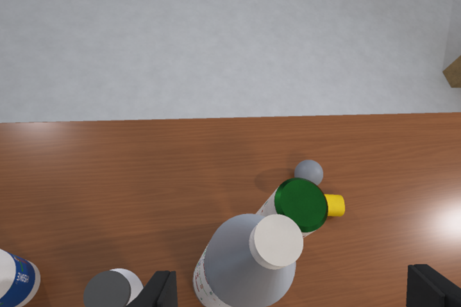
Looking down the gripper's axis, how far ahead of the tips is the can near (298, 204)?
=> 0.151m
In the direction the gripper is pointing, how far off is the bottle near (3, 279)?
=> 0.118m
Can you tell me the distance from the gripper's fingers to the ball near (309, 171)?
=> 0.293m
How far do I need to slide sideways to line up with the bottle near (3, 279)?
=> 0.220m left
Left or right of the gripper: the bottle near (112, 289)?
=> left
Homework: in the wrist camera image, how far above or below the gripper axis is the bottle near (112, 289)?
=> 0.050m down
